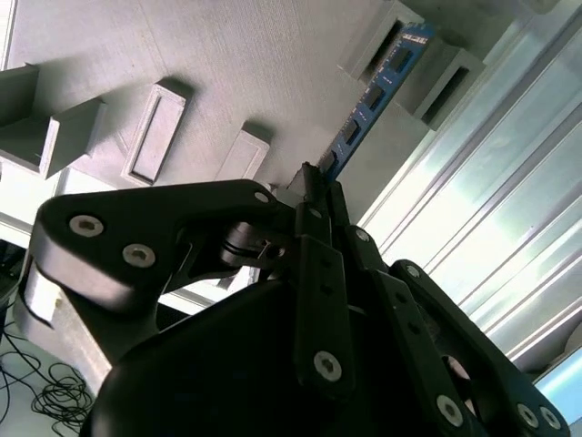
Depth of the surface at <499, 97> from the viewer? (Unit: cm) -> 19.3 centimeters
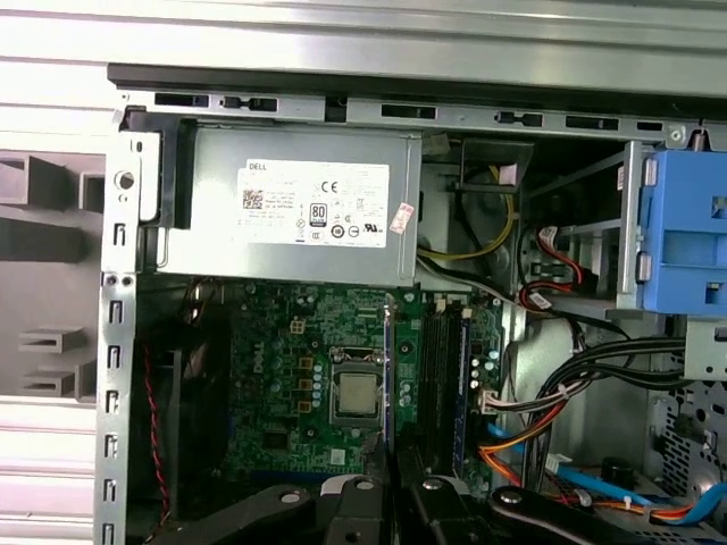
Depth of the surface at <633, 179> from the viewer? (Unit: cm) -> 22.5 centimeters
